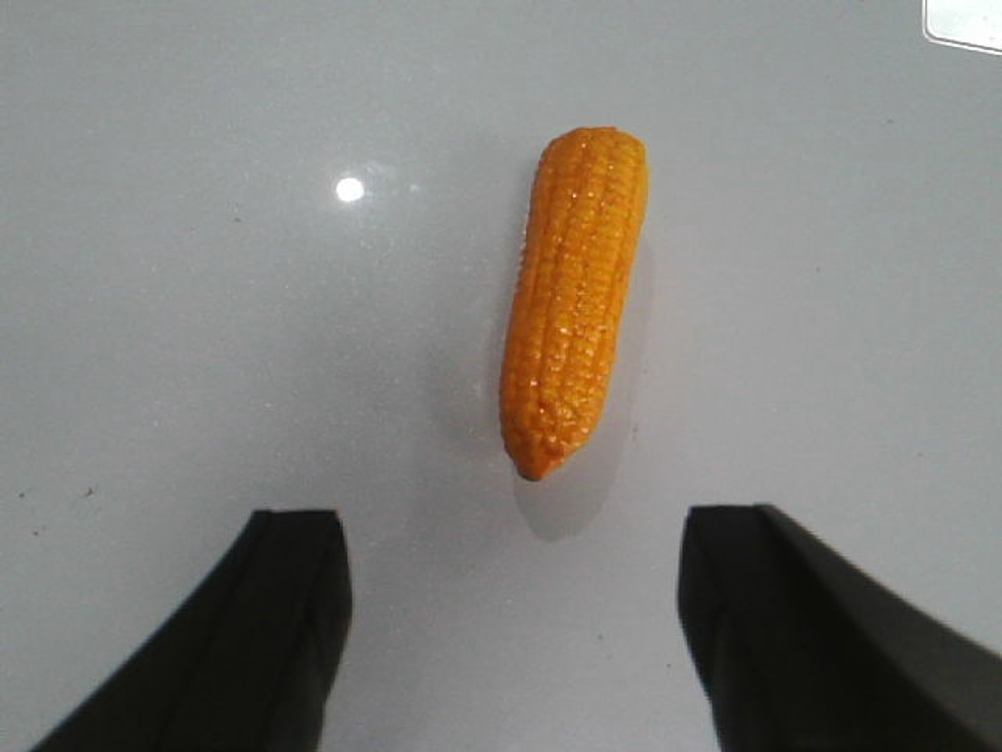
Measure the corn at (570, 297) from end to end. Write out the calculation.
Real span ≈ 13.2 cm
Edge pixels: (538, 478), (601, 128)
Span in the image = √((601 − 538)² + (478 − 128)²) = 356 px
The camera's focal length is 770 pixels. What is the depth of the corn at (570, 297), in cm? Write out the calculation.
Depth = focal length × real span / span in the image = 770 × 13.2 / 356 = 28.6 cm
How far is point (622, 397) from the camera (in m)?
0.301
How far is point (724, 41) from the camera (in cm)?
36.2
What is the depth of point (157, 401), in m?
0.293
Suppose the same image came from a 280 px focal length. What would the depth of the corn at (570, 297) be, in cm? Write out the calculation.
Depth = focal length × real span / span in the image = 280 × 13.2 / 356 = 10.4 cm
